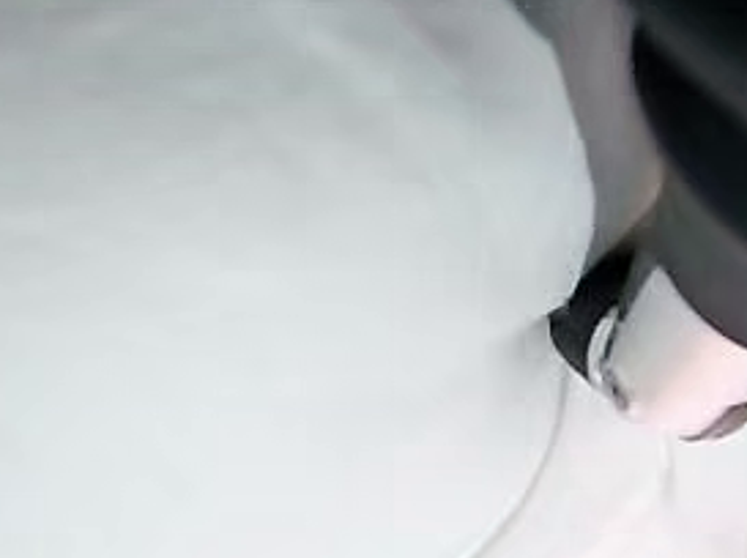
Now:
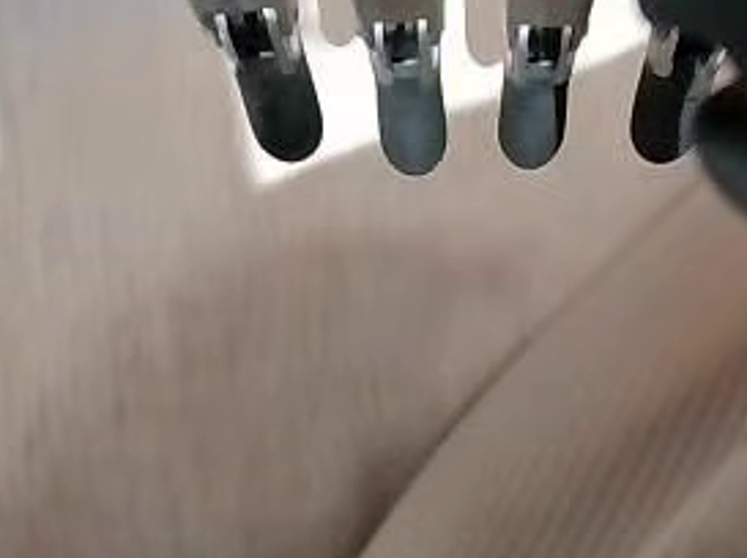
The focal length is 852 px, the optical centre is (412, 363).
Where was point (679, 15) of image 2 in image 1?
on the gripper
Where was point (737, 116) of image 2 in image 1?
on the gripper
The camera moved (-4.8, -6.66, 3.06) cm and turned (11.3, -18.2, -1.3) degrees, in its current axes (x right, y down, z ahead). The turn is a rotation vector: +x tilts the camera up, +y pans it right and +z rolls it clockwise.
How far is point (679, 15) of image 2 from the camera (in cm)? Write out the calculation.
Same point in image 1: it moves with the camera, so can't triangulate
Depth ~ 6.3 cm
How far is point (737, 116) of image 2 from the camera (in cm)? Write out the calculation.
Same point in image 1: it moves with the camera, so can't triangulate
Depth ~ 6.3 cm
